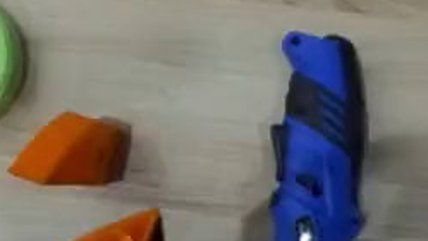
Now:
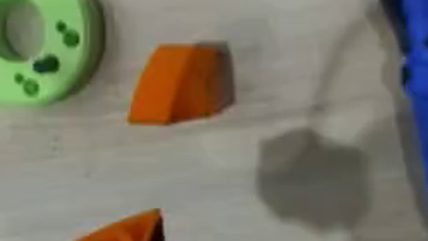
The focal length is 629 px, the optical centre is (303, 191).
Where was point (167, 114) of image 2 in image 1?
[47, 174]
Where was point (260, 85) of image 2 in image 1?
[146, 171]
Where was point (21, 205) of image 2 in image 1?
out of view
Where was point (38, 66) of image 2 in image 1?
out of view
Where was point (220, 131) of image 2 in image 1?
[100, 201]
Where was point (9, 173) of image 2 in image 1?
out of view
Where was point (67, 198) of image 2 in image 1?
out of view
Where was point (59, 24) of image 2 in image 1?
out of view
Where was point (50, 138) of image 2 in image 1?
out of view
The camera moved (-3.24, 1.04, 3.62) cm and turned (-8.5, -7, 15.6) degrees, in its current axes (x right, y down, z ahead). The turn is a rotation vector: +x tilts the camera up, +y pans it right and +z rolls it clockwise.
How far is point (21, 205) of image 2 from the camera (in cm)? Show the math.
In image 1: out of view, so can't triangulate
Depth: about 39.9 cm
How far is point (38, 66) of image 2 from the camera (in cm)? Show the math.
In image 1: out of view, so can't triangulate
Depth: about 35.4 cm
